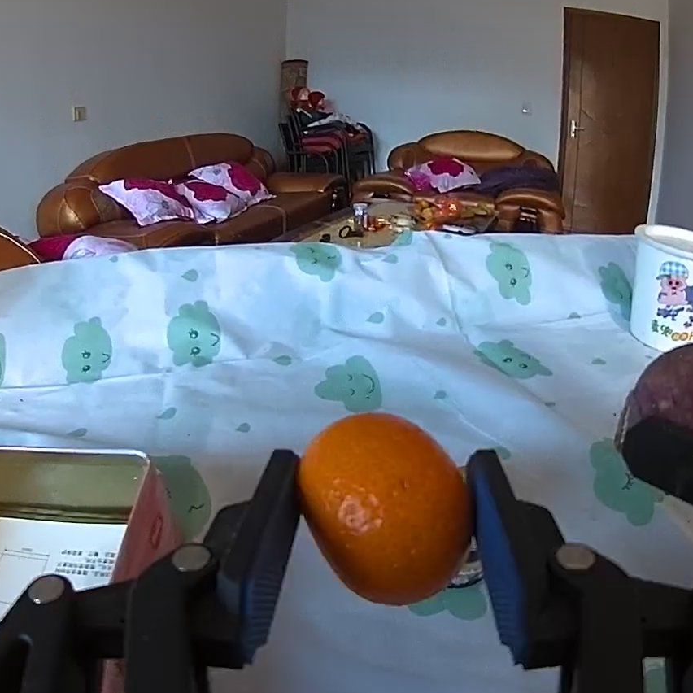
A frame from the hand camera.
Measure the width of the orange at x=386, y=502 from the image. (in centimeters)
about 3.5 cm
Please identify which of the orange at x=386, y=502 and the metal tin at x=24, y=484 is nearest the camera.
the orange
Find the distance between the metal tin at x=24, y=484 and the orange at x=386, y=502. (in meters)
about 0.203 m
